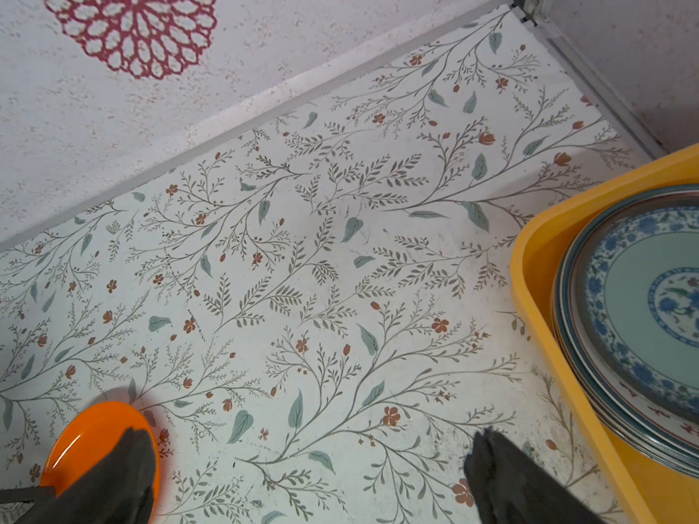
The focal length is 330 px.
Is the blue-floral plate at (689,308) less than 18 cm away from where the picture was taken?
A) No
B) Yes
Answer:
A
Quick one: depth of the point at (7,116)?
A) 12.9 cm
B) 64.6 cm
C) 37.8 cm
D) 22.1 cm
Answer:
C
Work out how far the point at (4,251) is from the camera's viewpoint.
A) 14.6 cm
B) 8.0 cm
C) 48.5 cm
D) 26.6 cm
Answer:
C
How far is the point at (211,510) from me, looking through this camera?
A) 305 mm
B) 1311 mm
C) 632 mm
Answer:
A
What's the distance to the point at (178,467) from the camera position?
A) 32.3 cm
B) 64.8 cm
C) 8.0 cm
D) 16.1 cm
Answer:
A
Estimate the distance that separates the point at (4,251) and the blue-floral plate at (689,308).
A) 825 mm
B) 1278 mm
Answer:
A
